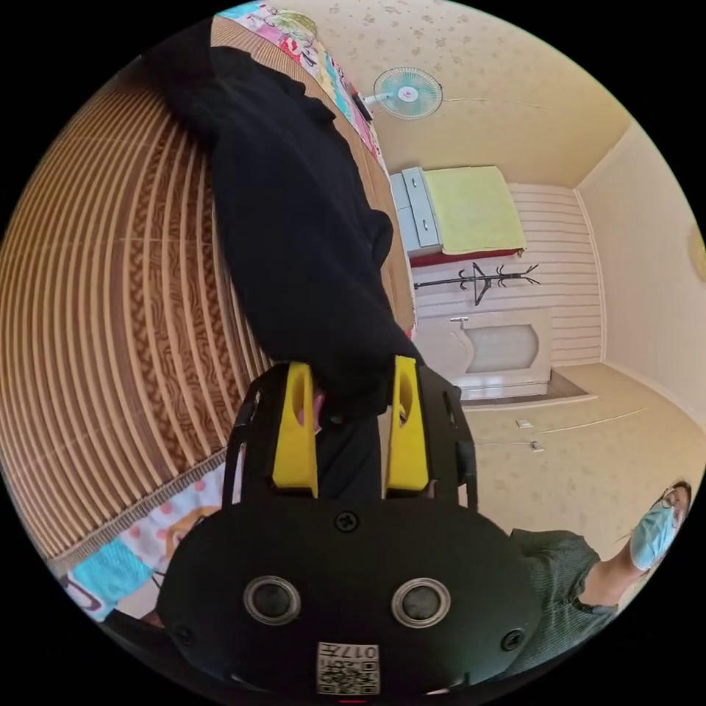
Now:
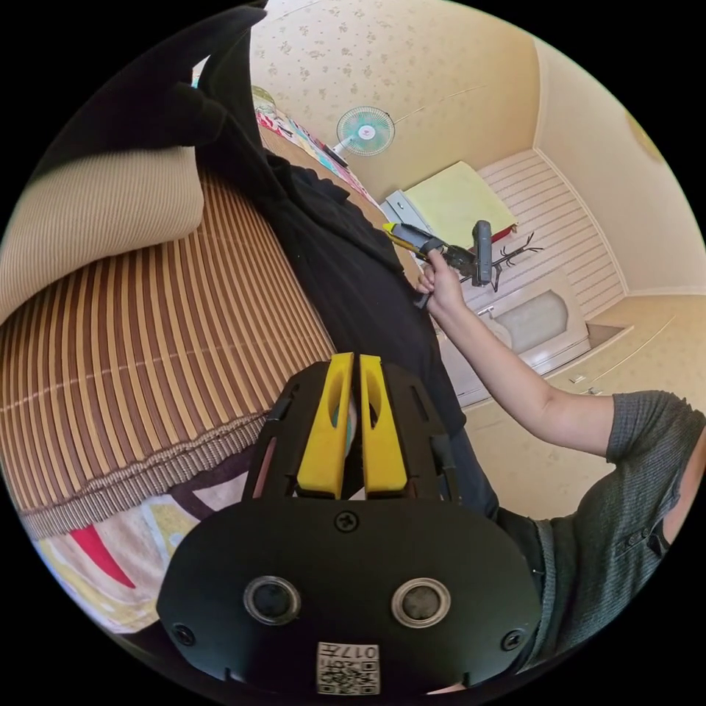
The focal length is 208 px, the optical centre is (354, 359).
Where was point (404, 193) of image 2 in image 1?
[424, 172]
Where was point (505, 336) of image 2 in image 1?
[468, 350]
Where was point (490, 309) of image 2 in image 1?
[464, 320]
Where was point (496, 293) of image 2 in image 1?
[476, 306]
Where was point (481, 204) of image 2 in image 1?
[498, 215]
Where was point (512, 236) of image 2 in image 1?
[515, 259]
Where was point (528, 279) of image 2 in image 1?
[512, 306]
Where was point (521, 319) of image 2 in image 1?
[490, 340]
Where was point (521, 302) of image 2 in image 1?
[496, 324]
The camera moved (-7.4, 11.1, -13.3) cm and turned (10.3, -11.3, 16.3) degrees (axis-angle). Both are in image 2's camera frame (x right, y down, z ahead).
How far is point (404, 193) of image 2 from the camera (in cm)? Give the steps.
Match in image 1: (424, 172)
Lens distortion: too large to triangulate
Depth by eye ≈ 195.4 cm
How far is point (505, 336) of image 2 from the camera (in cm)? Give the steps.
Match in image 1: (468, 350)
Lens distortion: too large to triangulate
Depth by eye ≈ 216.4 cm
